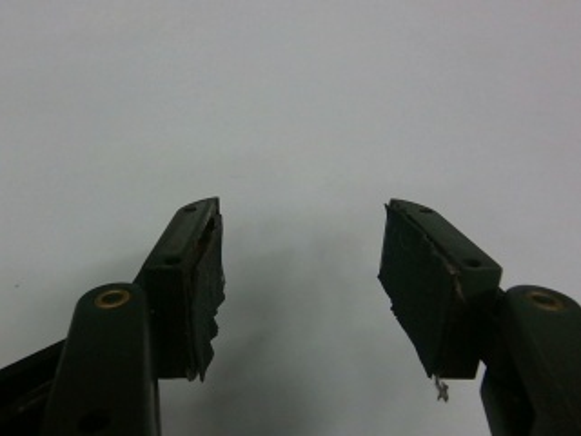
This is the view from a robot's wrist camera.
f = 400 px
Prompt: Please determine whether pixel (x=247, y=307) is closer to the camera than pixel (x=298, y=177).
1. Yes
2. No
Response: 1.

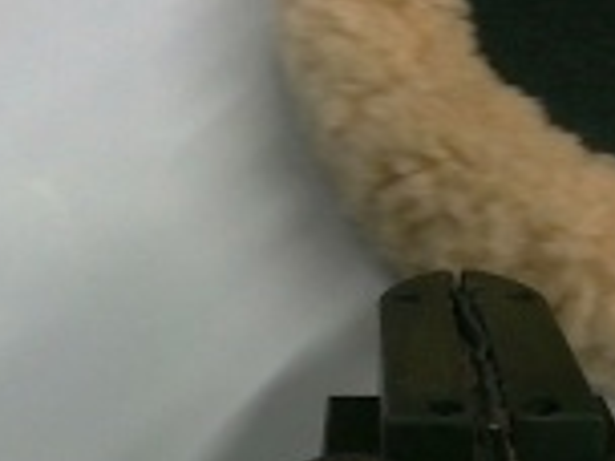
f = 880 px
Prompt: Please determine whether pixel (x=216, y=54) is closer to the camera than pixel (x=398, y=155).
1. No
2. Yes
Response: 1.

